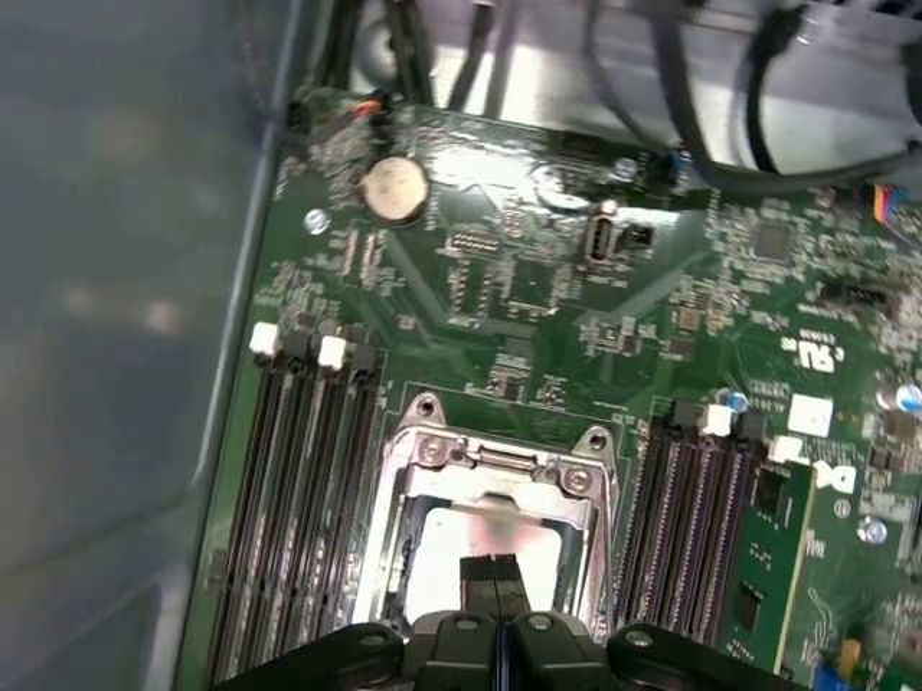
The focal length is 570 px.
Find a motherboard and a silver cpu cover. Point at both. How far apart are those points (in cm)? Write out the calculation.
Motherboard: at (558, 356), depth ~ 18.4 cm
Silver cpu cover: at (458, 495), depth ~ 17.6 cm
Gap in the image plane ~ 5.3 cm
Depth gap = 18.4 - 17.6 = 0.8 cm
Total distance = sqrt(gap in the image plane**2 + depth gap**2) = sqrt(5.3**2 + 0.8**2) = 5.4 cm
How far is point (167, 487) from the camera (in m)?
0.16
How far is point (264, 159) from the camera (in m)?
0.18
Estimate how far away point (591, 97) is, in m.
0.20
